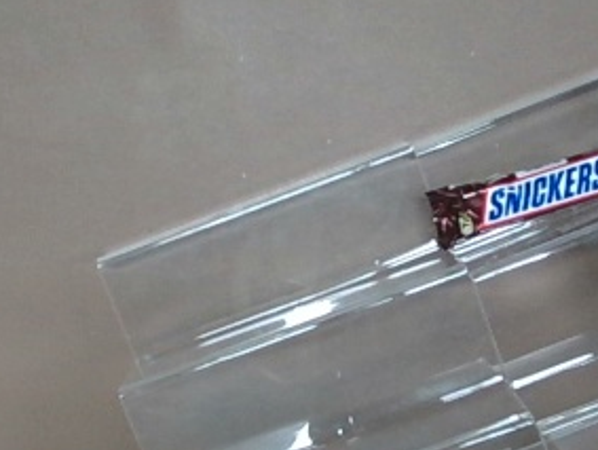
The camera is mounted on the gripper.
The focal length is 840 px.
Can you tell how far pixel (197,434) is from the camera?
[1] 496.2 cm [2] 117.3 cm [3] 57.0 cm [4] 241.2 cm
[3]
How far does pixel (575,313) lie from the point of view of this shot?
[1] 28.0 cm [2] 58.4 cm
[2]
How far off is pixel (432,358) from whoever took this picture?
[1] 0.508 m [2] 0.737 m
[1]
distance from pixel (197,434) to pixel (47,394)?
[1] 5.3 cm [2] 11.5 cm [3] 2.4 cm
[2]
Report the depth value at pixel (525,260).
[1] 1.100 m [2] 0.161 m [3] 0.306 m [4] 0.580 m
[4]
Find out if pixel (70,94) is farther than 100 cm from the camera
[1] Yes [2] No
[2]
